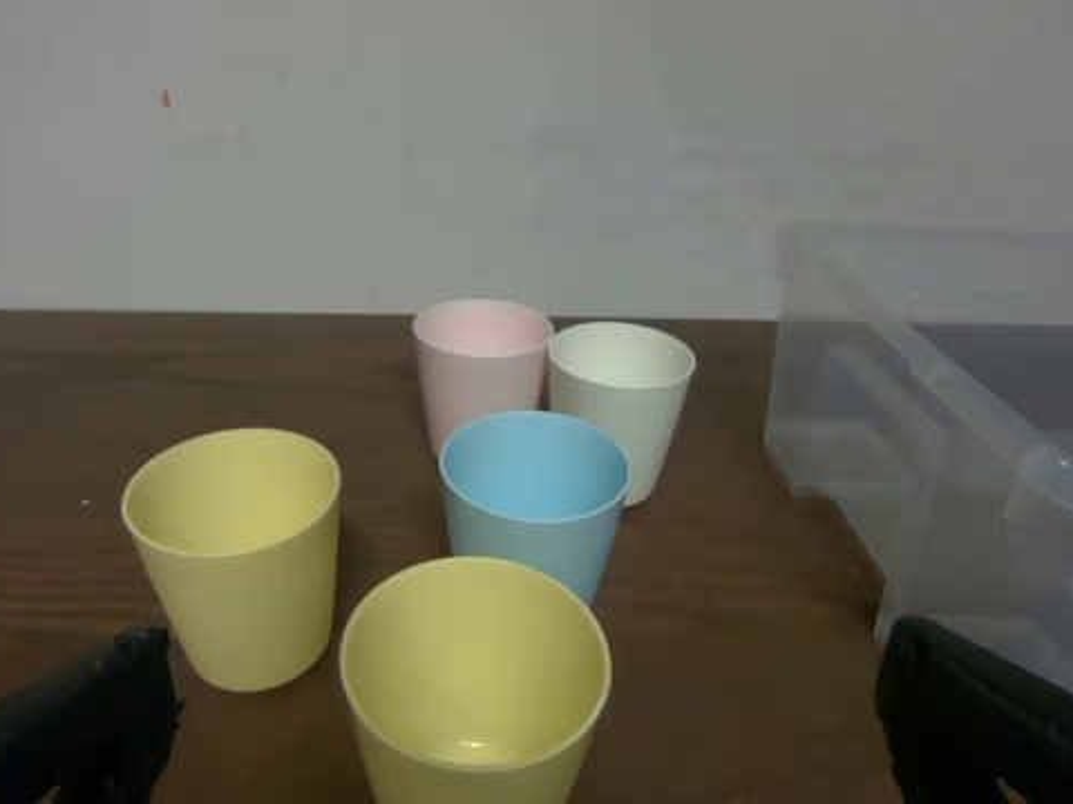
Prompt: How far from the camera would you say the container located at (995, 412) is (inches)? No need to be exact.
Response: 10 in

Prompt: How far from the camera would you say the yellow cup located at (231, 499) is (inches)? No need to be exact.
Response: 12 in

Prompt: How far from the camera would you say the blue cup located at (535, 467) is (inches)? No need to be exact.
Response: 13 in

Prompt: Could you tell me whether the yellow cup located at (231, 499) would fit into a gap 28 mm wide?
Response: no

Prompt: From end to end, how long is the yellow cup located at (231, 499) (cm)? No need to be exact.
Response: 10 cm

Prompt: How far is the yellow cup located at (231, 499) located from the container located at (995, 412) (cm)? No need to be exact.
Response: 28 cm

